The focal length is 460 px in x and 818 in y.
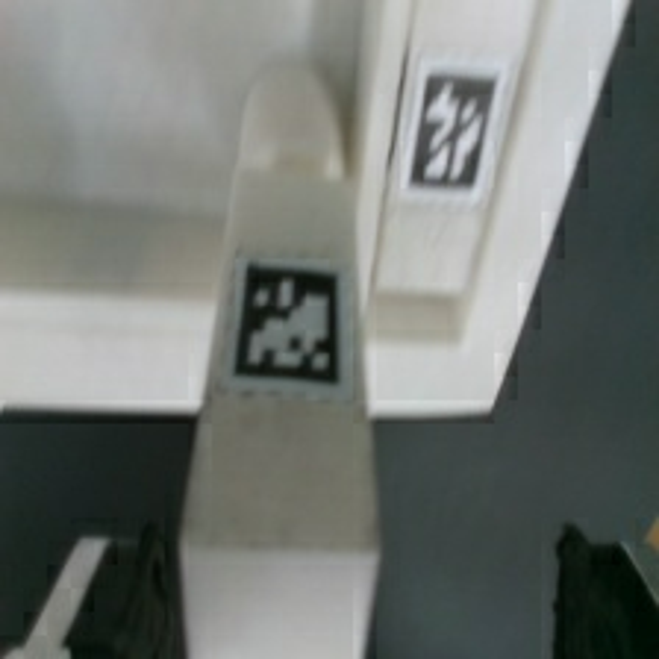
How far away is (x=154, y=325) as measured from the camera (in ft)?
0.479

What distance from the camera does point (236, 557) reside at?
0.238 ft

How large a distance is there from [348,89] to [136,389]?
3.51 inches

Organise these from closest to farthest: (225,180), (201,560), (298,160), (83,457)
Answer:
(201,560), (298,160), (225,180), (83,457)

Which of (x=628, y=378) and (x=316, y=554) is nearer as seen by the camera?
(x=316, y=554)

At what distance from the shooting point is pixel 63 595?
70 millimetres

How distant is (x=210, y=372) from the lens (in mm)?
87

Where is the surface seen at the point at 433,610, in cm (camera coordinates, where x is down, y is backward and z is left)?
(10.1, -29.3, -6.3)

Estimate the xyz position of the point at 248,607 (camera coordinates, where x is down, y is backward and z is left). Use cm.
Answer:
(2.6, -7.7, 1.4)

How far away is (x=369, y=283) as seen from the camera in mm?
146

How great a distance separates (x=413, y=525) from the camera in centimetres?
25.2

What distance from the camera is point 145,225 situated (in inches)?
6.18

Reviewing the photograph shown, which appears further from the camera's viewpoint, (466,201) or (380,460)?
(380,460)

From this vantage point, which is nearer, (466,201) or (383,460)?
(466,201)

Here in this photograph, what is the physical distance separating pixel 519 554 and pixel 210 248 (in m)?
0.214

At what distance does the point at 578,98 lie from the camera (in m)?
0.126

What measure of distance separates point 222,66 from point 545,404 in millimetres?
172

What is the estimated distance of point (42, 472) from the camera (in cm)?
20.6

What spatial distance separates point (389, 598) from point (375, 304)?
6.18 inches

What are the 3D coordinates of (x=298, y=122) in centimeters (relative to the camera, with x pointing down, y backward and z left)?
(-3.2, -13.0, 1.0)

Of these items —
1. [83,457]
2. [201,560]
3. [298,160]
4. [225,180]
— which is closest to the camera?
[201,560]
